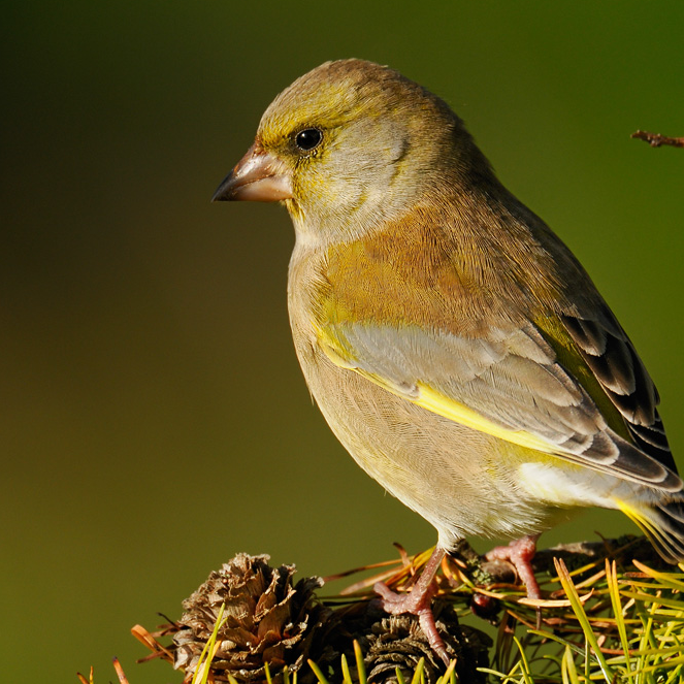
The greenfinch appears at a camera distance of 27.4 centimeters.
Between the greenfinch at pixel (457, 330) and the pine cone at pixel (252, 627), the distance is 8.9 centimeters.
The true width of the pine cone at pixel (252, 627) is 2.7 centimeters.
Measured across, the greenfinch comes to 6.4 centimeters.
